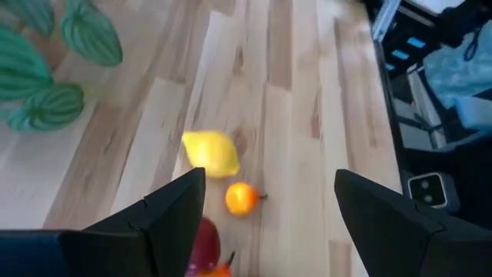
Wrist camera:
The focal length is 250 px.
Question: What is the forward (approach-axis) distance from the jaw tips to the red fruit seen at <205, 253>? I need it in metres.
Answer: 0.05 metres

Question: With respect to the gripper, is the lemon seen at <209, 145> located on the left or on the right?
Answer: Left

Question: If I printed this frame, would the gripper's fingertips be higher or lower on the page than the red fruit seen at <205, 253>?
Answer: Higher

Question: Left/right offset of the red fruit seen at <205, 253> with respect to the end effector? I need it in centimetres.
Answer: 4 centimetres left

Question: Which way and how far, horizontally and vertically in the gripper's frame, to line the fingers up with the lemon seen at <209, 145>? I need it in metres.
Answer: 0.05 metres left / 0.03 metres down

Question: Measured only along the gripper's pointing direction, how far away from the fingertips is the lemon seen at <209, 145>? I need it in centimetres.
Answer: 12 centimetres

